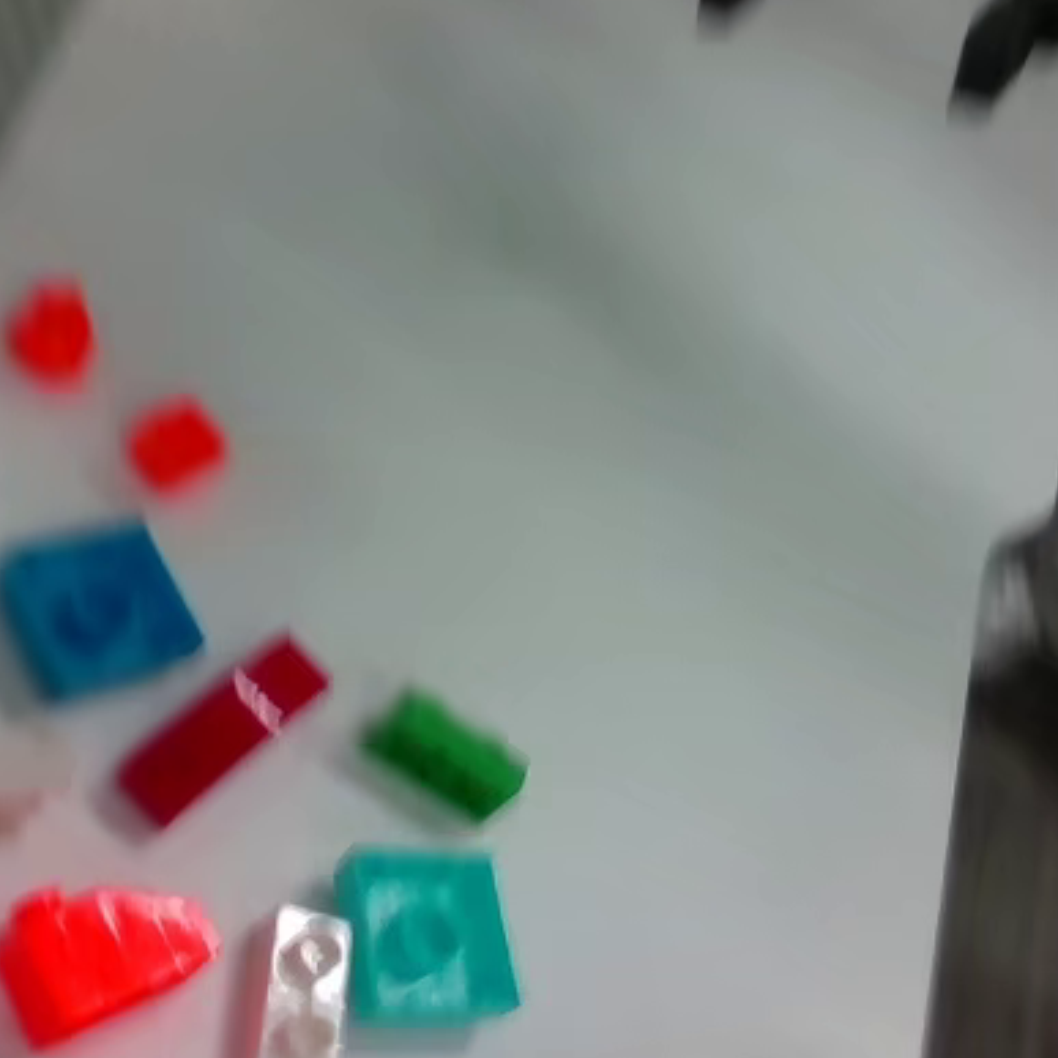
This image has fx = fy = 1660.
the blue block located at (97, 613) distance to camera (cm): 33
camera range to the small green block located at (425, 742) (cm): 34
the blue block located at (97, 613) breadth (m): 0.03
